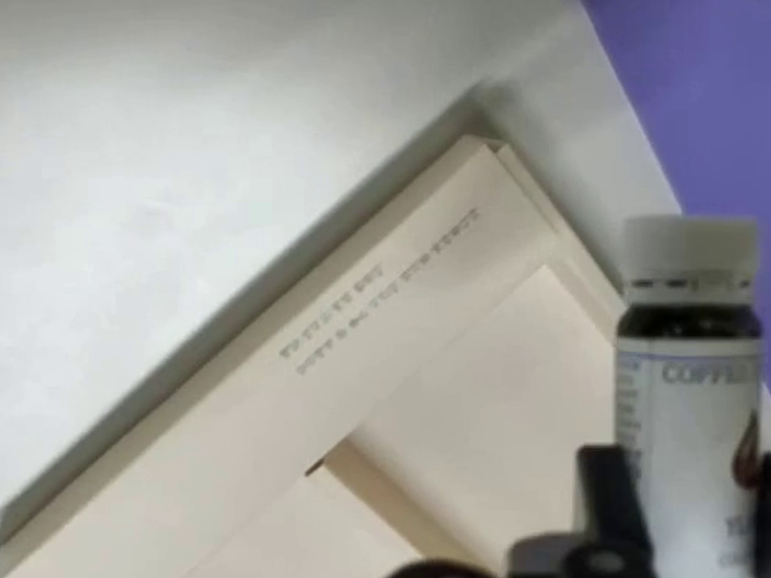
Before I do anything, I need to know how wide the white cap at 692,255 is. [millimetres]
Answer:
It measures about 13 millimetres.
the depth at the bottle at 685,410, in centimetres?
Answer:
Approximately 15.9 centimetres.
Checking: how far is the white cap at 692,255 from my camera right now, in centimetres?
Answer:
16.2 centimetres or so.
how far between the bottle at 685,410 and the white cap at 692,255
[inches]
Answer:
My estimate is 0.9 inches.
